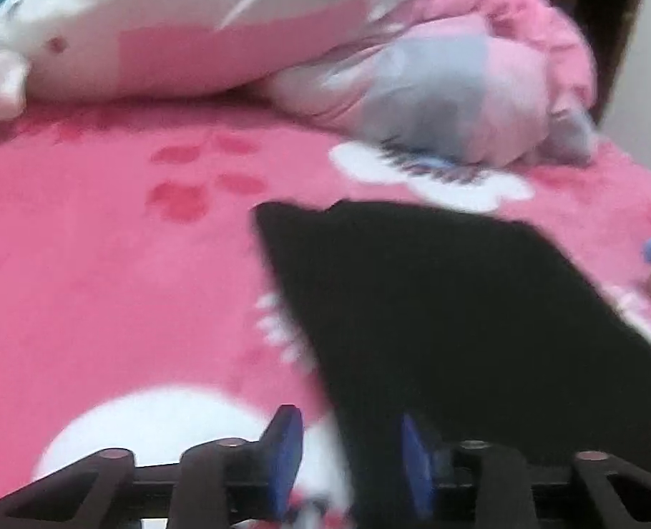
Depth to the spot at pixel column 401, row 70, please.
56.5 cm or so.

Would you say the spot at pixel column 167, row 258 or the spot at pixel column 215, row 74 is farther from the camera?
My answer is the spot at pixel column 215, row 74.

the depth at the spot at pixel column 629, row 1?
175.9 cm.

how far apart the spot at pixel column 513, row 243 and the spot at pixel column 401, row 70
That's roughly 26.7 cm.

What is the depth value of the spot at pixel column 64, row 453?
Approximately 18.4 cm.

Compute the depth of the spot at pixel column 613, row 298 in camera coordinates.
I'd estimate 38.4 cm.

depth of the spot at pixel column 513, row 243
39.6 cm, roughly.

